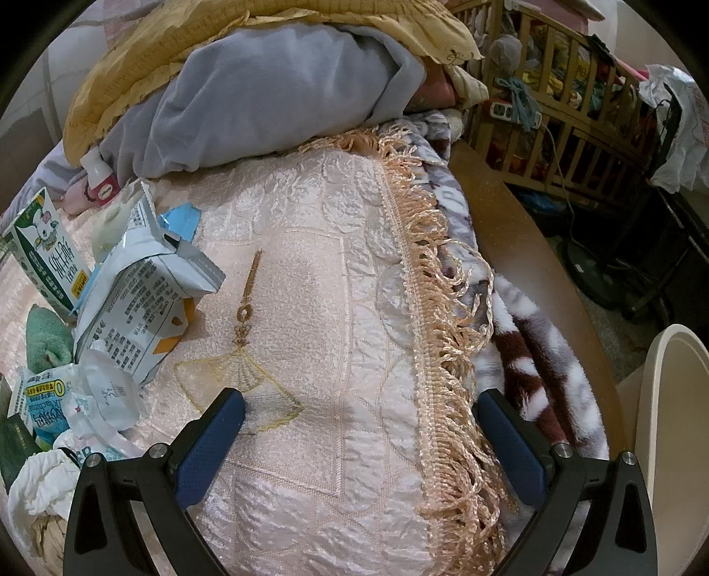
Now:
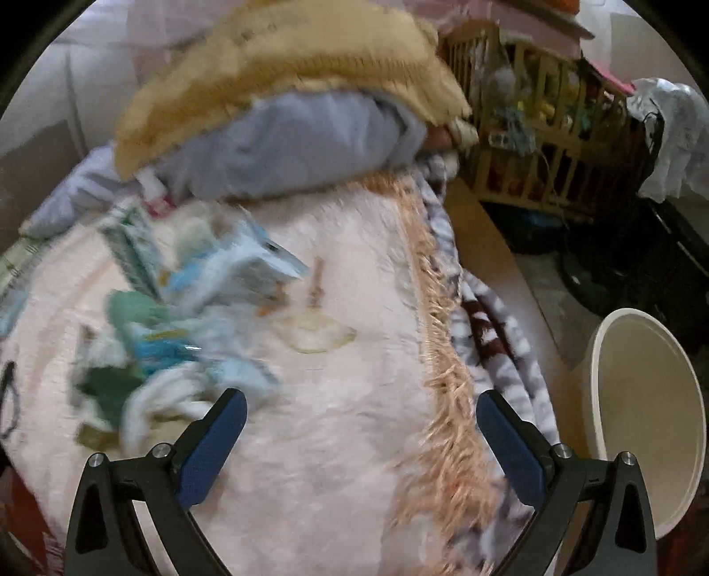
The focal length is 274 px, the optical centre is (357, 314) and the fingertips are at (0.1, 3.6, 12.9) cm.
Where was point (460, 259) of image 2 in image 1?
[481, 249]
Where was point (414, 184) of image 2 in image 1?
[407, 140]
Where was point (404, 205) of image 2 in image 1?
[393, 166]
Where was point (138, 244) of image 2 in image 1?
[41, 248]
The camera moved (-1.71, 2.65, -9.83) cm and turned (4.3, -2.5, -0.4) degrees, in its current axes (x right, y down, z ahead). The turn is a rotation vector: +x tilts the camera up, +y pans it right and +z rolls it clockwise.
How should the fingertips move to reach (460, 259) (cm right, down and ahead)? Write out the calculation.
Match in image 1: (481, 249)
Lens distortion: small
Without the rotation = (481, 249) rotated by (-4.3, 2.5, 0.4) degrees = (494, 270)
Parallax in x = 494 - 460 = 34 px
Pixels from centre = 494 - 357 = 137 px
Depth = (focal length * move right - pixels from centre * move ahead) / parallax = (274 * (-1.71) - 137 * (-9.83)) / 34 = (-468.54 - (-1346.71)) / 34 = 878.17 / 34 = 25.8 cm
Right of the camera: about 10.4 cm
Down from the camera: about -5.5 cm
Offset = (right, down, depth) - fingertips = (10.4, -5.5, 25.8) - (0.1, 3.6, 12.9) = (10.3, -9.1, 12.9) cm
Between the fingers? no
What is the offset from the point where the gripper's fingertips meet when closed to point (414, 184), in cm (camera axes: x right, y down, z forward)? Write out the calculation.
Match in image 1: (407, 140)
Lens distortion: too large to triangulate
Depth by eye: about 30.0 cm
Right of the camera: about 6.8 cm
Down from the camera: about -15.7 cm
Offset = (right, down, depth) - fingertips = (6.8, -15.7, 30.0) - (0.1, 3.6, 12.9) = (6.7, -19.3, 17.1) cm
Between the fingers? no
